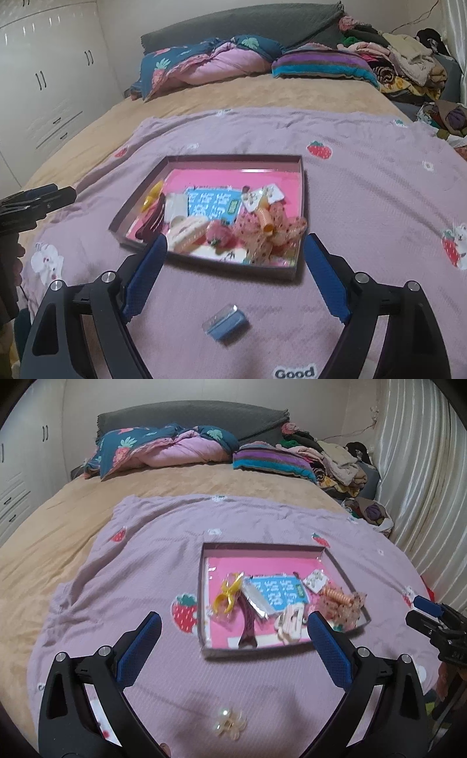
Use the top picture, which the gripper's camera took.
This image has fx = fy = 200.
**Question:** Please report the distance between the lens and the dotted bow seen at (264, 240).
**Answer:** approximately 23.4 cm

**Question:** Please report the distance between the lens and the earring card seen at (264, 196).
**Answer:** approximately 31.2 cm

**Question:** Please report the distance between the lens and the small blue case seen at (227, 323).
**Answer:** approximately 18.0 cm

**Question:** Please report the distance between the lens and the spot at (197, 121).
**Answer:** approximately 64.0 cm

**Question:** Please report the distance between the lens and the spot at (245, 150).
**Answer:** approximately 45.9 cm

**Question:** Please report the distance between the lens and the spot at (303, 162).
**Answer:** approximately 38.6 cm

